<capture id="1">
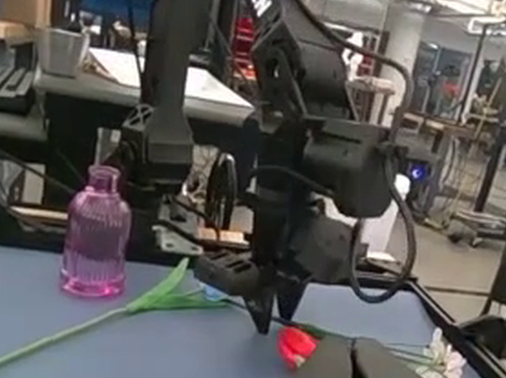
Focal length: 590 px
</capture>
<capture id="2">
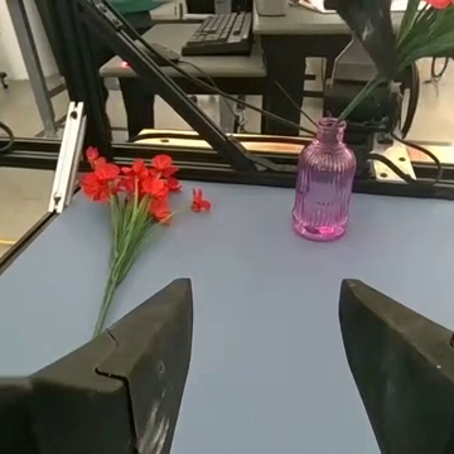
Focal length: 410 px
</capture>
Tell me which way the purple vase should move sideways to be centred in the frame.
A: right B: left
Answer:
B
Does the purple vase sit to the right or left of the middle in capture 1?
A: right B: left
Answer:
B
